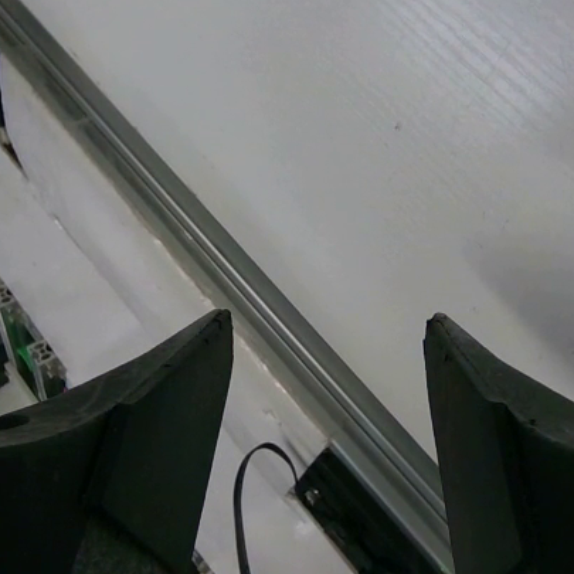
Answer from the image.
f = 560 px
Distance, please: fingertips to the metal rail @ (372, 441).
19.2 centimeters.
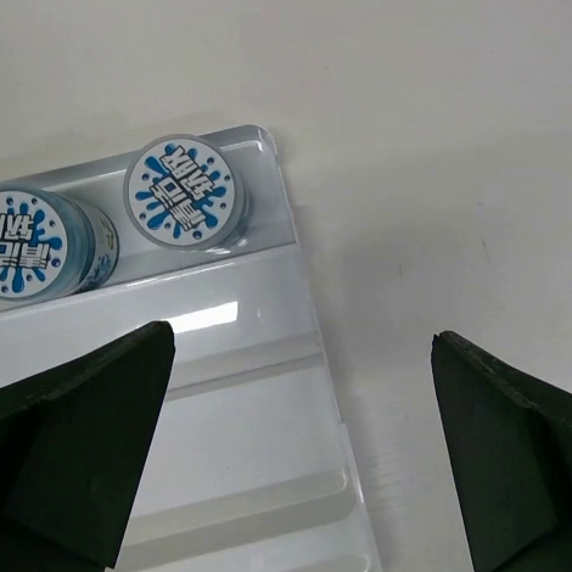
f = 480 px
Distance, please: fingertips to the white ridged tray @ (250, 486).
23.4 centimeters.
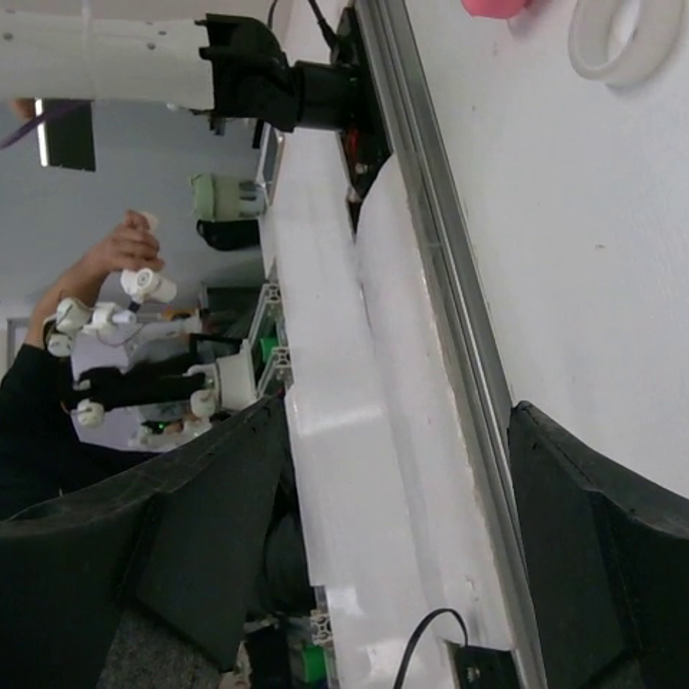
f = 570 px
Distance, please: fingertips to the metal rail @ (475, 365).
26.4 centimeters.
